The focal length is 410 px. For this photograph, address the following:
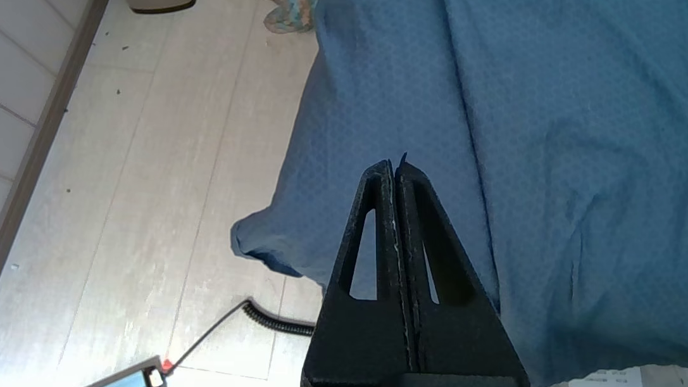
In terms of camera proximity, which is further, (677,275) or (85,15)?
(85,15)

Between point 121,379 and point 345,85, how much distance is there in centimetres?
78.1

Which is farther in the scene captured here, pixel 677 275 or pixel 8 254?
pixel 8 254

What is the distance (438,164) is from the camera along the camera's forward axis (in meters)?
0.298

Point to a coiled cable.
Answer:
(274, 319)

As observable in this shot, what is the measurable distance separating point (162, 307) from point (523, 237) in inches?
30.44

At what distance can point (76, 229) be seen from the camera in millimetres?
894

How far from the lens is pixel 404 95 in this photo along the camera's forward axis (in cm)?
30.1

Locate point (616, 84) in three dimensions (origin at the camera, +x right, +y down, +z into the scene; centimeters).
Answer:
(19.5, -7.8, 28.4)

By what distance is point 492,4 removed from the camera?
28.2 cm

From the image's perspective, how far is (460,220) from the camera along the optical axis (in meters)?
0.304

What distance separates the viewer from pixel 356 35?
331 millimetres

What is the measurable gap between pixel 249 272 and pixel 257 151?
265mm

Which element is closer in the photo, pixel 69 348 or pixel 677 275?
pixel 677 275

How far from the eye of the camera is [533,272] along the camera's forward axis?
12.15 inches

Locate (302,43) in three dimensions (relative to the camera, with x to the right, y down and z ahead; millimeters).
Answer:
(-99, -362, 990)

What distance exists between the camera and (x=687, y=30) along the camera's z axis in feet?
0.952

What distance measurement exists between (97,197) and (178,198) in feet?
0.584
